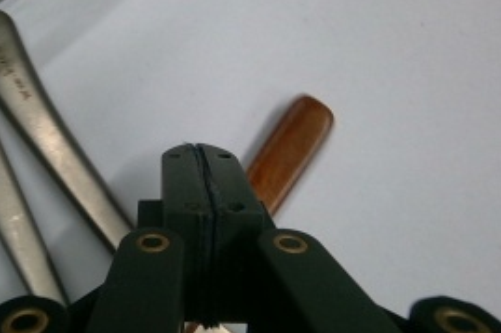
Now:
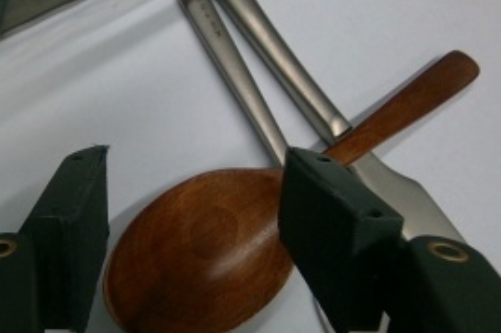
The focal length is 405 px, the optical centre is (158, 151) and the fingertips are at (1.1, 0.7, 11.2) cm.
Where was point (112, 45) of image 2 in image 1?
out of view
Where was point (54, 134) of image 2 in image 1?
out of view
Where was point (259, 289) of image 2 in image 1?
out of view
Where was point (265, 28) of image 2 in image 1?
[62, 144]
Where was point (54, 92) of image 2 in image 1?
out of view
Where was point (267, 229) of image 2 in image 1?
out of view
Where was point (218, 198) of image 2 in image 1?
out of view
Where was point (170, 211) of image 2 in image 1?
out of view
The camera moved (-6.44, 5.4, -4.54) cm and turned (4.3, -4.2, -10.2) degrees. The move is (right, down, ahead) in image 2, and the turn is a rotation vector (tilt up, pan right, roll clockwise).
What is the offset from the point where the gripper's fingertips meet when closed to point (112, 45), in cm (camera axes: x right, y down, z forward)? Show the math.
Match in image 1: out of view, so can't triangulate
Depth by eye ~ 15.9 cm
Right of the camera = (x - centre x) * depth / focal length = (112 - 158) * 15.9 / 405 = -1.8 cm
Down from the camera = (y - centre y) * depth / focal length = (45 - 151) * 15.9 / 405 = -4.2 cm
Offset = (right, down, depth) - fingertips = (-1.8, -4.2, 15.9) - (1.1, 0.7, 11.2) = (-2.9, -4.9, 4.7) cm
Between the fingers? no
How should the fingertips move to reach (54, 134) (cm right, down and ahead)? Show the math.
Match in image 1: out of view, so can't triangulate
Depth by eye ~ 13.9 cm
Right of the camera = (x - centre x) * depth / focal length = (54 - 158) * 13.9 / 405 = -3.6 cm
Down from the camera = (y - centre y) * depth / focal length = (134 - 151) * 13.9 / 405 = -0.6 cm
Offset = (right, down, depth) - fingertips = (-3.6, -0.6, 13.9) - (1.1, 0.7, 11.2) = (-4.7, -1.3, 2.7) cm
Between the fingers? no
